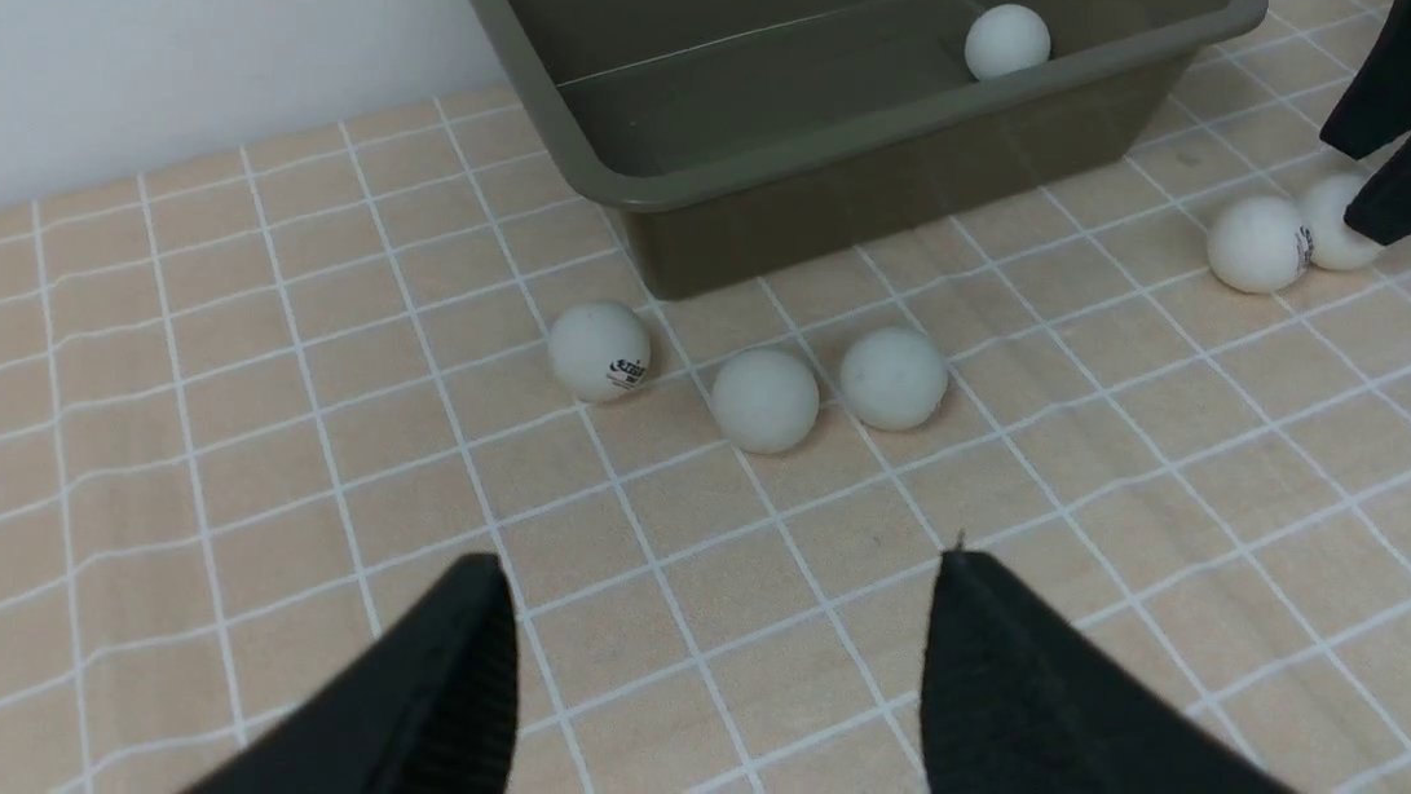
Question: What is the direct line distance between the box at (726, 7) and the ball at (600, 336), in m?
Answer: They're about 0.248 m apart.

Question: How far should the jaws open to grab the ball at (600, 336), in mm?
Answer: The ball at (600, 336): about 39 mm.

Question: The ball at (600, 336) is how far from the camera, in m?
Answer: Roughly 0.443 m.

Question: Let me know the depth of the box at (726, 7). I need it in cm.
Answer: 61.2 cm, roughly.

